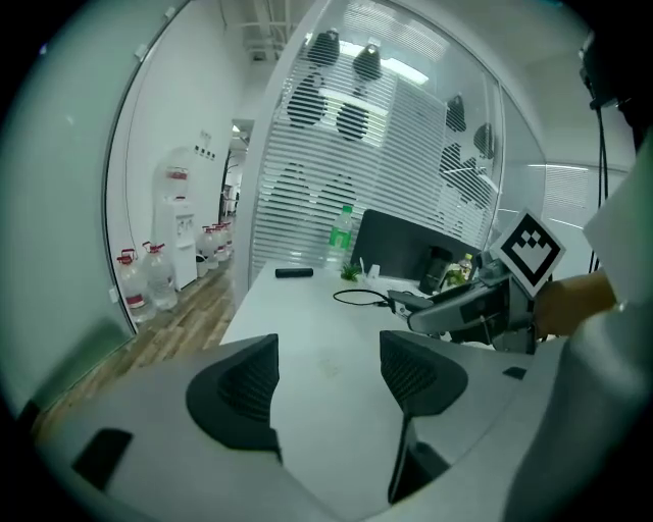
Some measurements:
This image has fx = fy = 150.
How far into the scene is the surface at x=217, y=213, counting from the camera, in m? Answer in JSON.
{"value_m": 1.976}
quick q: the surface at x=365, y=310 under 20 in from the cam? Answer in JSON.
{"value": true}
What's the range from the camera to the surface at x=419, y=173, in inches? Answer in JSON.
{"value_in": 21.6}
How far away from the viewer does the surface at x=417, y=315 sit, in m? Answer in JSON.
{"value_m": 0.150}
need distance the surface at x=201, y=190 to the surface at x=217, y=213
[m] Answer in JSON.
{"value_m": 0.538}
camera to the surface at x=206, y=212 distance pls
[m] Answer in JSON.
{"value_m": 1.681}
